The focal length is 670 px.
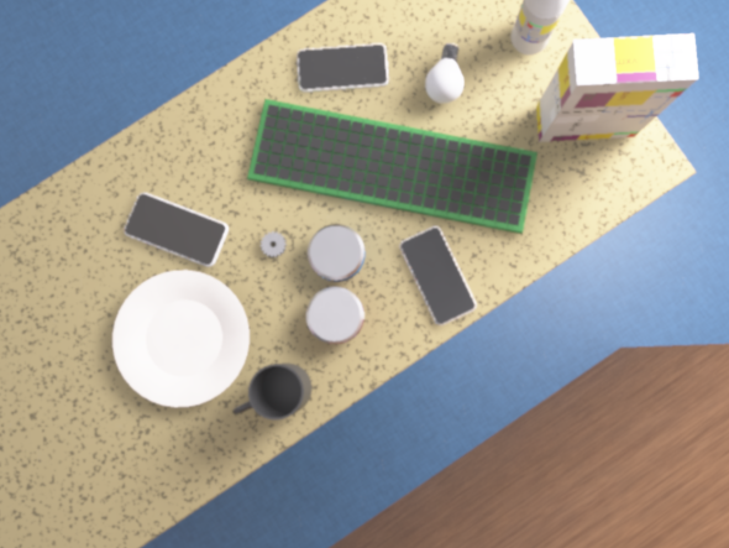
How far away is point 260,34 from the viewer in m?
2.08

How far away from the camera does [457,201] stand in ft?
3.36

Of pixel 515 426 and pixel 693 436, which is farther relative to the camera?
pixel 515 426

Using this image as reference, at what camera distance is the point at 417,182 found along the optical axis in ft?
3.39

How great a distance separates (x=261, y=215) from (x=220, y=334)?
0.635 feet

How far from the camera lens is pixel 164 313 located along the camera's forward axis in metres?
1.04

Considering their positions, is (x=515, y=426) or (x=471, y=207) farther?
(x=515, y=426)

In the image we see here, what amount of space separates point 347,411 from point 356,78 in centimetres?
112.2

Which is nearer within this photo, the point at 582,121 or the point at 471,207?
the point at 582,121

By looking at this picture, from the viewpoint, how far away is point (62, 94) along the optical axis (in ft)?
6.86

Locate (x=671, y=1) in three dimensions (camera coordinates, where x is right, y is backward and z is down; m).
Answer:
(0.945, -2.038, -0.836)

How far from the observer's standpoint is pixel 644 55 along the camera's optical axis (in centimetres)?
82.6

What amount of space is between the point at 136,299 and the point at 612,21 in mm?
1703

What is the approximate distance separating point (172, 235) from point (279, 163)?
19.9cm

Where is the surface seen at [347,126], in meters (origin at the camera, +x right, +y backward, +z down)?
(-0.025, -1.046, -0.227)

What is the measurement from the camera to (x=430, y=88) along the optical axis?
3.348ft

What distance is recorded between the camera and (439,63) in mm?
1024
